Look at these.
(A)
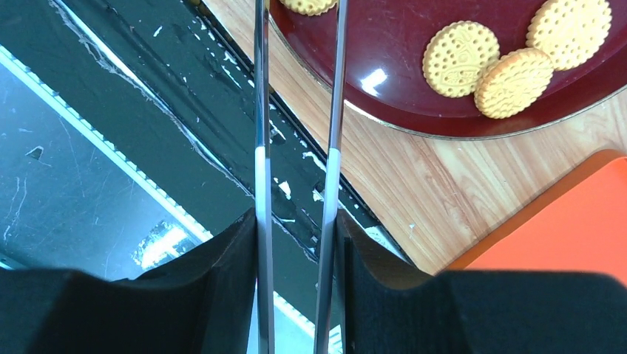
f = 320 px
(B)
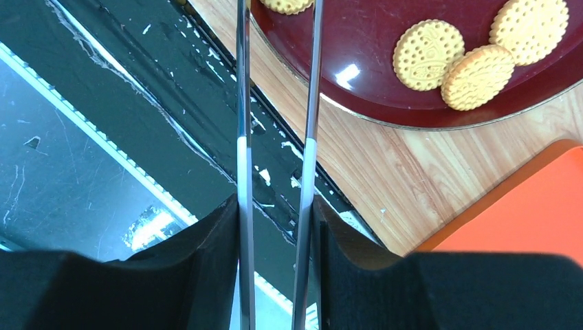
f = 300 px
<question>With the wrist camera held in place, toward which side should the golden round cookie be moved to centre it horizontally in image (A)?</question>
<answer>Left.</answer>
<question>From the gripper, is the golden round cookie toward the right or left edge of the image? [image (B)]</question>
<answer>Right.</answer>
